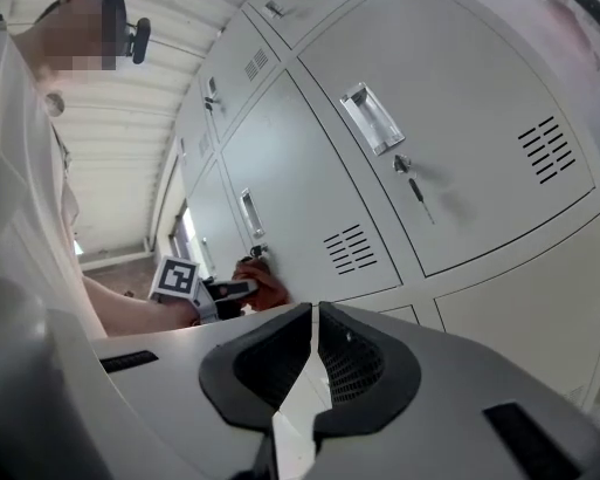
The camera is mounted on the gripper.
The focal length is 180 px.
[request] Depth check: which is nearer the camera, the spot at pixel (331, 286) or the spot at pixel (270, 241)?
[reply] The spot at pixel (331, 286)
[request] Could you figure out which of the spot at pixel (212, 207) and the spot at pixel (436, 253) is farther away?
[reply] The spot at pixel (212, 207)
[request] If I'm looking through this camera, how far away is the spot at pixel (301, 60)? A rough figure will do.
[reply] About 22 cm
[request] Which of these two is further from the camera: the spot at pixel (205, 68), the spot at pixel (180, 208)?
[reply] The spot at pixel (180, 208)
